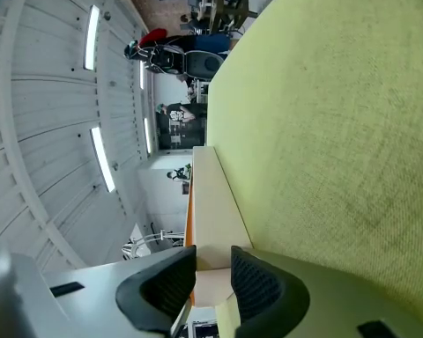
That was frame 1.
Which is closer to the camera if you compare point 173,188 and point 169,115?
Point 169,115 is in front.
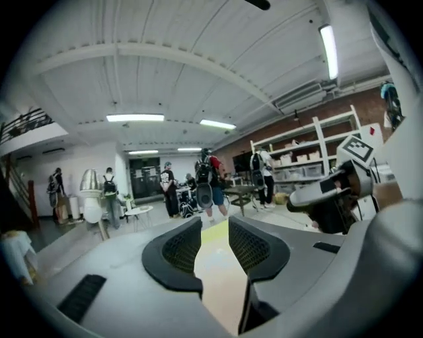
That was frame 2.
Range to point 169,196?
About 265 centimeters from the camera.
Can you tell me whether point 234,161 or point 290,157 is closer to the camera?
Point 290,157 is closest.
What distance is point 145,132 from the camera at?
Point 145,132 sits about 316 centimeters away.
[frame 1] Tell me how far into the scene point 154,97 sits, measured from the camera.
That's 502 centimeters.
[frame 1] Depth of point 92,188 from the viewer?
217 centimeters, roughly.
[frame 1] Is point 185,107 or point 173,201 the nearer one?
point 185,107
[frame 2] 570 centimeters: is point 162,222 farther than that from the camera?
no
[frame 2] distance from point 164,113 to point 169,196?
My estimate is 235 centimeters.
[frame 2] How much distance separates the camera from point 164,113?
Estimated at 240 centimeters.
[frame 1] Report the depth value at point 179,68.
Roughly 135 centimeters from the viewpoint.
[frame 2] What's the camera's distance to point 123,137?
Its depth is about 292 centimeters.
